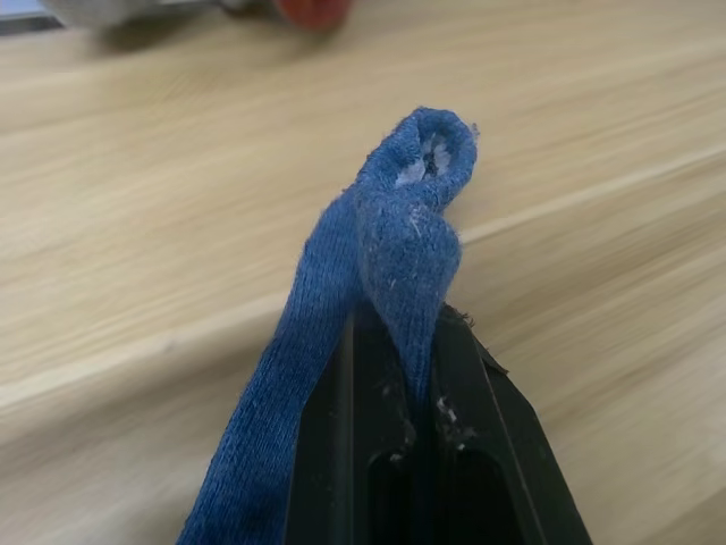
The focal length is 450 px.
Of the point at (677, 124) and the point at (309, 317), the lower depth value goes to the point at (309, 317).
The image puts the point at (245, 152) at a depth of 132 mm.
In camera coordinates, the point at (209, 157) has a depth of 130 mm.
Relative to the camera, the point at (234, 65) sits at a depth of 148 mm.
